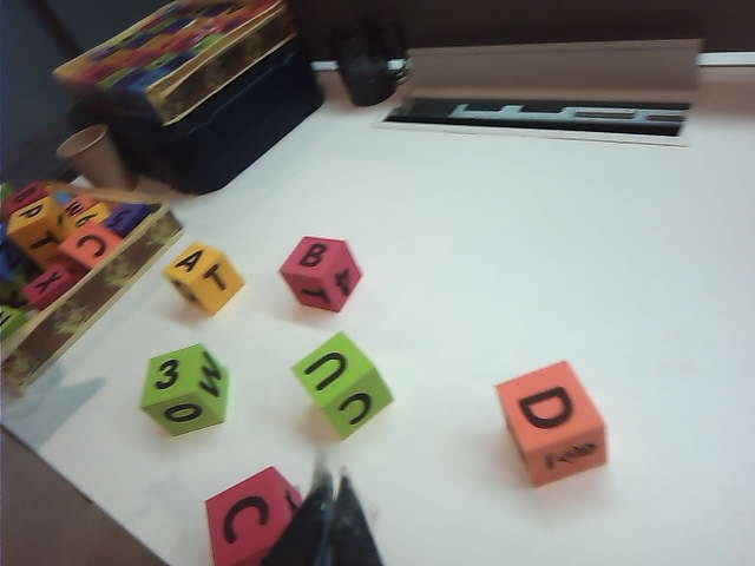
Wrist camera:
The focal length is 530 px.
How far should the jaws open to grab the orange block seen at (92, 242)?
(A) 3 centimeters (B) 11 centimeters (C) 7 centimeters (D) 5 centimeters
D
How wide do my fingers need to spread to hold the lime green cube seen at (184, 395)?
(A) 5 centimeters (B) 3 centimeters (C) 7 centimeters (D) 4 centimeters
C
Pick the farther one: the lime green cube seen at (184, 395) or the orange block seen at (92, 242).
(A) the lime green cube (B) the orange block
B
